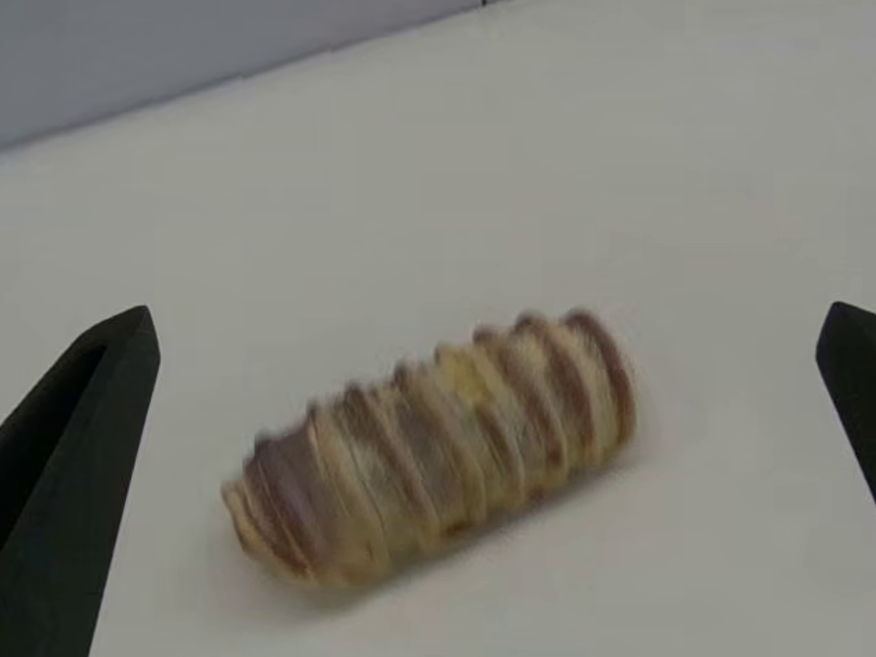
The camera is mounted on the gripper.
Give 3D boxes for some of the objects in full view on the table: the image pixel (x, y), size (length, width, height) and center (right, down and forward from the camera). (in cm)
- brown striped bread roll: [372, 480], [14.0, 5.1, 4.4], [0.0, 4.7, 30.8] cm

